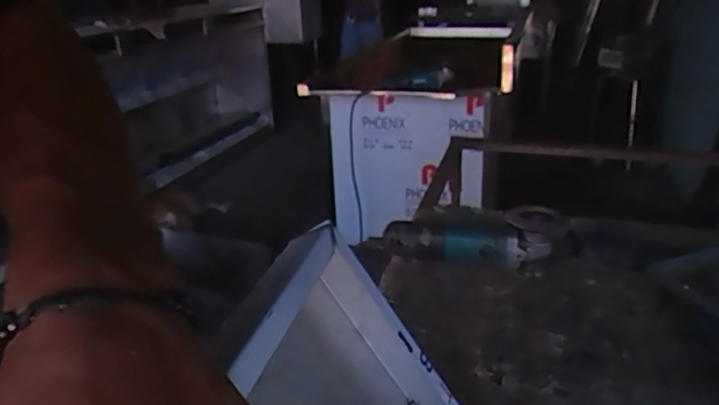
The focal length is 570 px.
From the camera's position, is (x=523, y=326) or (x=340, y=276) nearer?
(x=340, y=276)

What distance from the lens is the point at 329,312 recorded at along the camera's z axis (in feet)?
1.485

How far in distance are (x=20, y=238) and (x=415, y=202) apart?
232.4cm

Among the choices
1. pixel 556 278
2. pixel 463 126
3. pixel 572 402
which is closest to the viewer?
pixel 572 402

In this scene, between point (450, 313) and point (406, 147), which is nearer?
point (450, 313)

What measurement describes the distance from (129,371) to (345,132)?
7.776 feet

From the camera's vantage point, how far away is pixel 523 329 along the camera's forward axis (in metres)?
0.781

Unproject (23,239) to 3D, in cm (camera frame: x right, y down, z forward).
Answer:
(-11.6, 1.3, 19.8)

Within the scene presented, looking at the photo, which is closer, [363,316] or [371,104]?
[363,316]

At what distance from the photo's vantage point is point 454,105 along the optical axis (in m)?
2.254

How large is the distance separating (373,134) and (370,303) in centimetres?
206.8

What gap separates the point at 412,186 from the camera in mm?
2474

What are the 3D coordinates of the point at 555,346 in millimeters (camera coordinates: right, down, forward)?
(255, 187, 746)

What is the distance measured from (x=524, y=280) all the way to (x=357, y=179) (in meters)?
1.676

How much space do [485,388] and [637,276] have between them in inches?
13.89

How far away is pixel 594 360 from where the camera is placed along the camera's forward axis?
71.0 centimetres

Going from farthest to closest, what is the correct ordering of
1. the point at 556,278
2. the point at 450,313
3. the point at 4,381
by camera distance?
the point at 556,278 > the point at 450,313 > the point at 4,381

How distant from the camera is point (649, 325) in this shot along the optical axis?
0.809 meters

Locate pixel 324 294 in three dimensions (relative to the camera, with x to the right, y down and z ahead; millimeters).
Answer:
(-27, 72, 446)

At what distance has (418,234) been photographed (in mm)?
962

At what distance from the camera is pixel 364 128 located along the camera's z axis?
97.62 inches

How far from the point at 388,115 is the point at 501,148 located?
0.870 m

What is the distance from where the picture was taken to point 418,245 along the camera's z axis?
0.964 m
